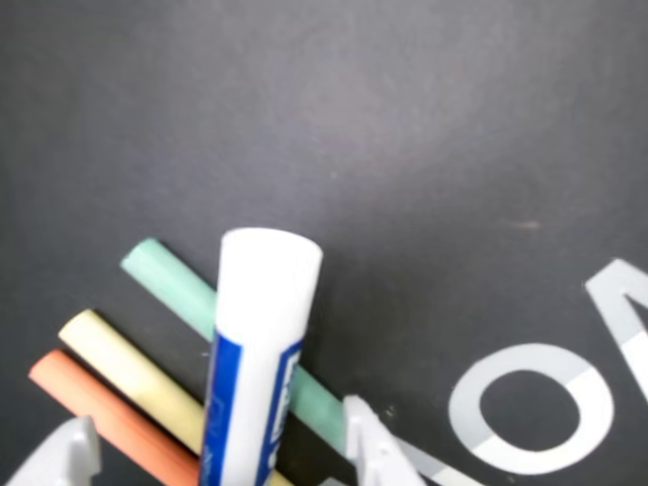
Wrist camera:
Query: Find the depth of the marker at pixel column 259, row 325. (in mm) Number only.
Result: 62
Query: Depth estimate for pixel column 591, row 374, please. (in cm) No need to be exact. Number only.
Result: 9
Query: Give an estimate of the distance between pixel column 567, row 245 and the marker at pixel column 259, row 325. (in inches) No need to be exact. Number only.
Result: 3
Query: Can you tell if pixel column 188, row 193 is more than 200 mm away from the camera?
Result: nope
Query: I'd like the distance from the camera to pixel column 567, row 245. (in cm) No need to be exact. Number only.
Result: 8
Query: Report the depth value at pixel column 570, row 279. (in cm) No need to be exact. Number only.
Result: 8
